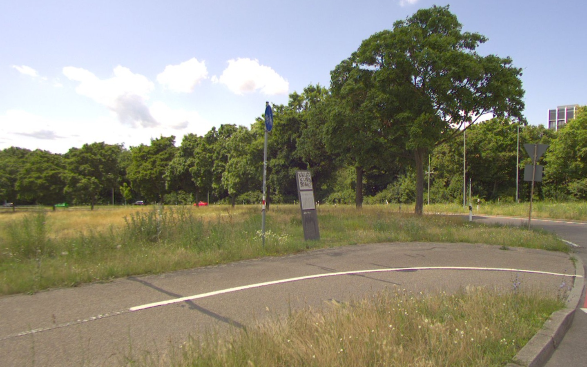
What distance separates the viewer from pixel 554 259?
9.59 metres

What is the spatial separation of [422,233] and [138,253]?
8.78m

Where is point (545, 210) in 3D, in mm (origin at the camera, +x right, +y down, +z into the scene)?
(18585, 1926, 29433)

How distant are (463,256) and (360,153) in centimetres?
1507

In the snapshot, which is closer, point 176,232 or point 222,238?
point 222,238

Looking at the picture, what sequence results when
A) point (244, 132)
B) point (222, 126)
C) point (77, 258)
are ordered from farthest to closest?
point (222, 126) → point (244, 132) → point (77, 258)

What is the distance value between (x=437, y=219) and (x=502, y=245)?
623 centimetres

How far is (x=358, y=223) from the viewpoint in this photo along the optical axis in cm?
1450

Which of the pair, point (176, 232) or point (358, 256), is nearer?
point (358, 256)

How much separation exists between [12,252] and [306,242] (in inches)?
240

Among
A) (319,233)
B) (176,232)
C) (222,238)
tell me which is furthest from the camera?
(319,233)

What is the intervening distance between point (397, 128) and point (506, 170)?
51.1 meters

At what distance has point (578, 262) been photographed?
928 centimetres

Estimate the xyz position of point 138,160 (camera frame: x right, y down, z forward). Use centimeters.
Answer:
(-2979, -416, 7889)

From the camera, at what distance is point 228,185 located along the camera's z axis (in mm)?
51957

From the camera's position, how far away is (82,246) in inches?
311

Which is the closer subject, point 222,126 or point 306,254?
point 306,254

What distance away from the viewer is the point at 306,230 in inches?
444

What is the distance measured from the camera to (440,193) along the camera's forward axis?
6031 cm

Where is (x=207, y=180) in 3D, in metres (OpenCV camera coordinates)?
(-14.65, -0.52, 69.96)

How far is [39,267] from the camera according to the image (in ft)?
19.5

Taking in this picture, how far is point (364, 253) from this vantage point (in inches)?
366

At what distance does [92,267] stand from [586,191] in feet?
224
